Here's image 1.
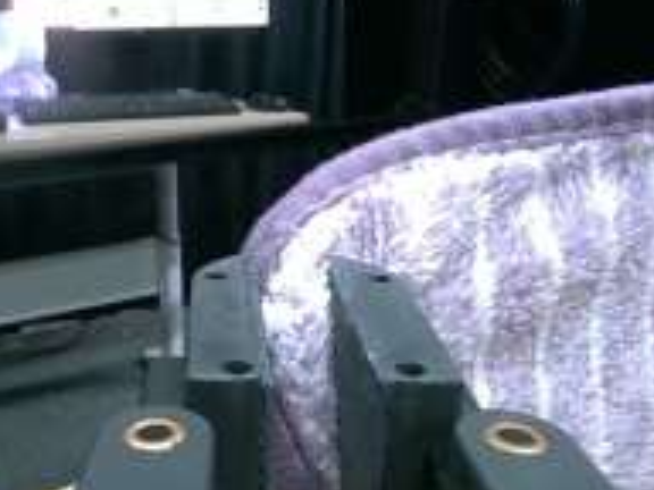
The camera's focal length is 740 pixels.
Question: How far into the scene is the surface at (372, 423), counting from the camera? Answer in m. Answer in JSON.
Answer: {"estimate_m": 0.08}

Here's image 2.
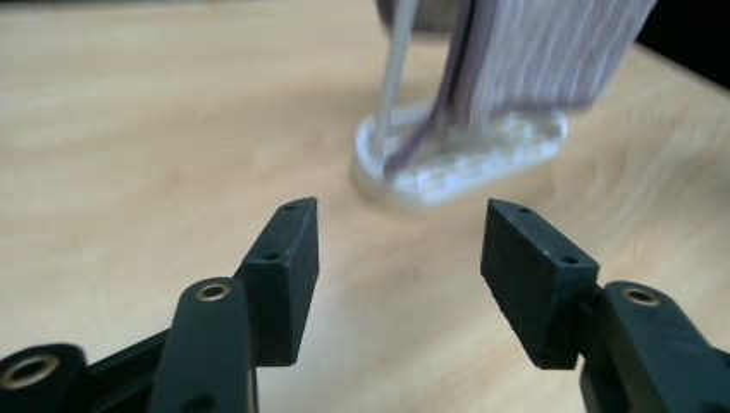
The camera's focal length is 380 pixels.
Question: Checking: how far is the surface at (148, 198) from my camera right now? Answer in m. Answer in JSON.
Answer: {"estimate_m": 0.20}

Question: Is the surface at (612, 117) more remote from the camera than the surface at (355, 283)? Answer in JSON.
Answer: {"estimate": true}

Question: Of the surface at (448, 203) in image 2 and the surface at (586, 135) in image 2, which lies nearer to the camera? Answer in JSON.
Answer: {"estimate": "surface at (448, 203) in image 2"}

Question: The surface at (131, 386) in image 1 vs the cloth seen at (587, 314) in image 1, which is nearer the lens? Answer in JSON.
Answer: {"estimate": "cloth seen at (587, 314) in image 1"}

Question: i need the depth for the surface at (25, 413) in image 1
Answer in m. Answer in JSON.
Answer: {"estimate_m": 1.69}

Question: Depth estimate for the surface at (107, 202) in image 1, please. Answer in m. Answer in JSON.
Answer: {"estimate_m": 2.11}

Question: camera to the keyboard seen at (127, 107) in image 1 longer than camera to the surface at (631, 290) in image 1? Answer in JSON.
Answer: {"estimate": true}

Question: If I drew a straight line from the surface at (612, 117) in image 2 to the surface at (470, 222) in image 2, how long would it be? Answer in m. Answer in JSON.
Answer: {"estimate_m": 0.21}

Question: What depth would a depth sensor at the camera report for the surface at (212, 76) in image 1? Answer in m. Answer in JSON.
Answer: {"estimate_m": 2.23}

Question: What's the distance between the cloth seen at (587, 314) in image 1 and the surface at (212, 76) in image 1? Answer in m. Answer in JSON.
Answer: {"estimate_m": 2.18}

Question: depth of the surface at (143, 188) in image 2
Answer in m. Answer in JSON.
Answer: {"estimate_m": 0.20}

